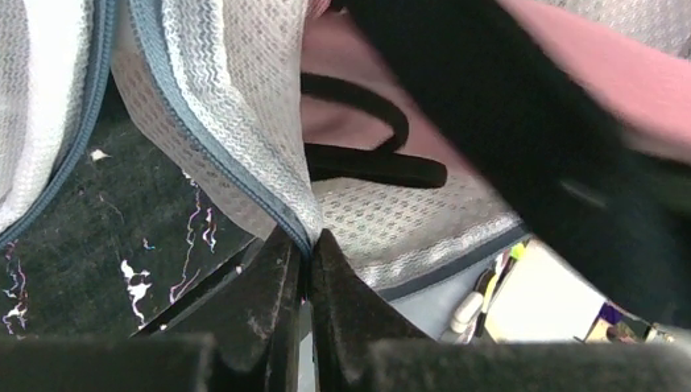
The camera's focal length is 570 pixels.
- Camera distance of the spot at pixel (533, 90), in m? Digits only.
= 0.099
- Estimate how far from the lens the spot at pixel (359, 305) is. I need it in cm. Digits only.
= 8.9
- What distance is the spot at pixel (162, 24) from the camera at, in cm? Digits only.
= 8.8
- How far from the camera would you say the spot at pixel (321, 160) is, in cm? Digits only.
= 14.0
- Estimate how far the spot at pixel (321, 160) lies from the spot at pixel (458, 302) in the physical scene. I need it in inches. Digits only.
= 27.7
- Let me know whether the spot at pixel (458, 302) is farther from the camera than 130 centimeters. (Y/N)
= N
